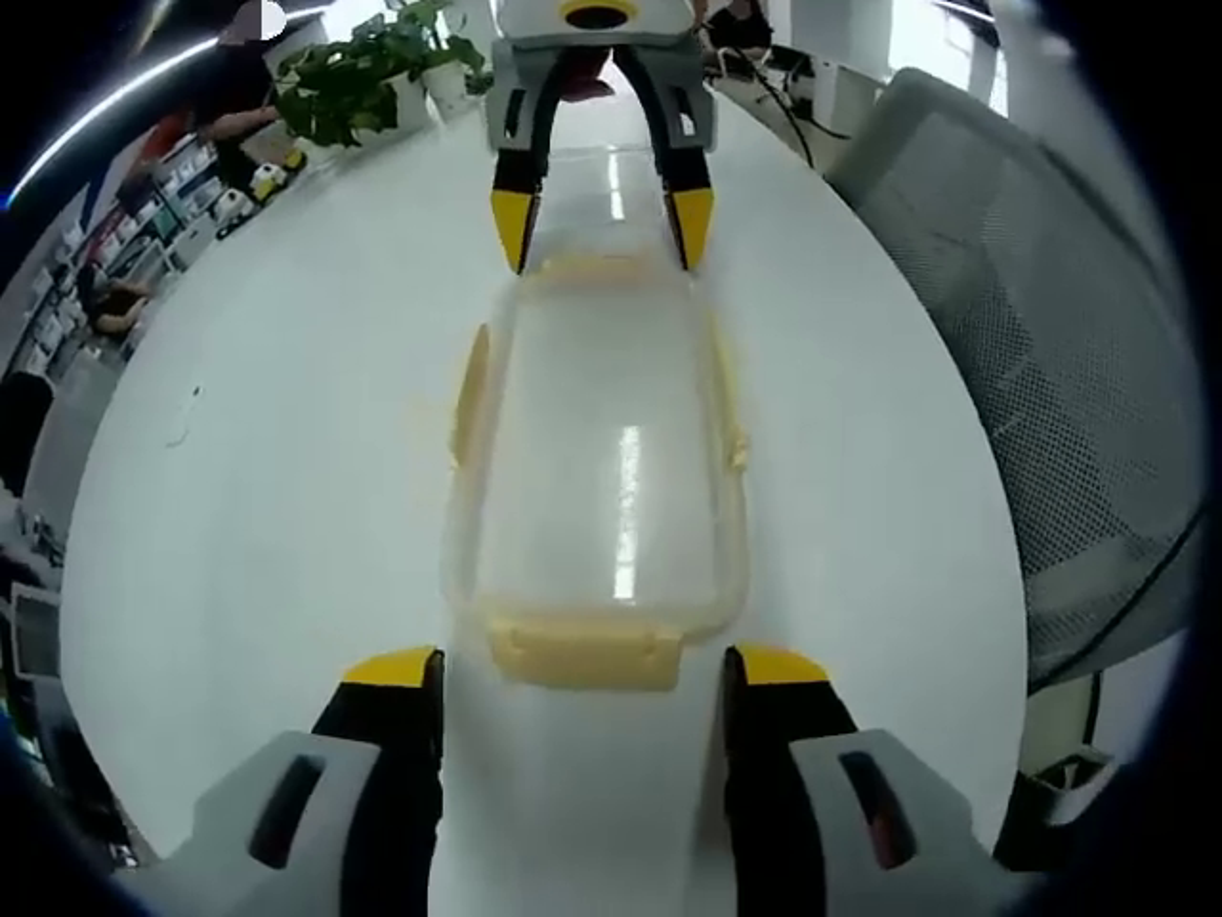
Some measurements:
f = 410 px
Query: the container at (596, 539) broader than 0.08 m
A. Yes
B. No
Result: A.
